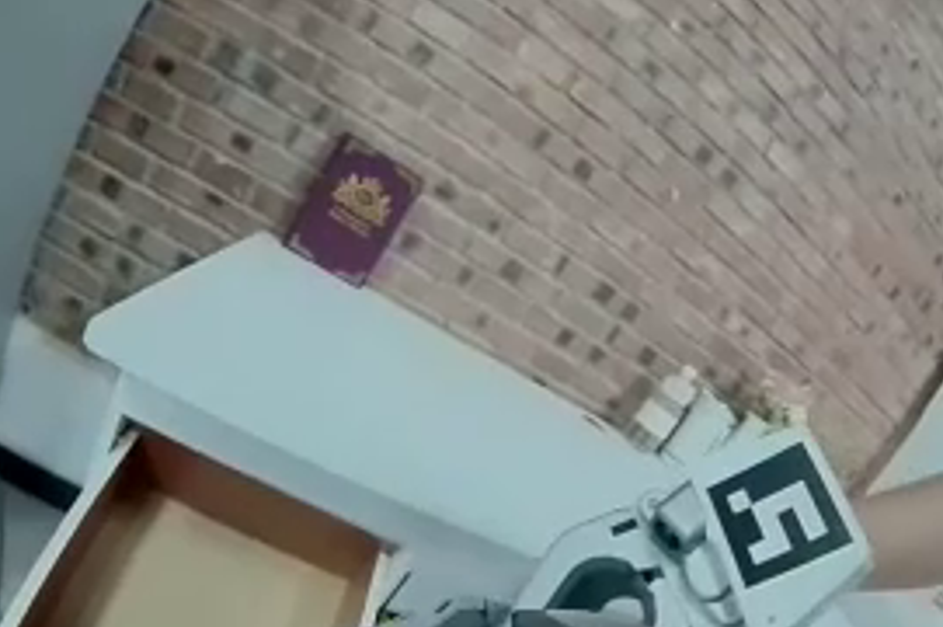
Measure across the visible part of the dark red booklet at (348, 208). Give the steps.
True size ≈ 15.4 cm
Opposite edges: (314, 188), (392, 234)
Apparent size = √((392 − 314)² + (234 − 188)²) = 91 px
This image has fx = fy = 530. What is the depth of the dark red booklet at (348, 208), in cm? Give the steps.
Distance from the camera = focal length × true size ÷ apparent size = 530 × 15.4 ÷ 91 = 89.7 cm
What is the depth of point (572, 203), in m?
0.977
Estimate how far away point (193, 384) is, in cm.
37.7
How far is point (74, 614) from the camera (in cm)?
39.4
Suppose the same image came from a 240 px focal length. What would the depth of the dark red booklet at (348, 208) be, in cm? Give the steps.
Distance from the camera = focal length × true size ÷ apparent size = 240 × 15.4 ÷ 91 = 40.6 cm
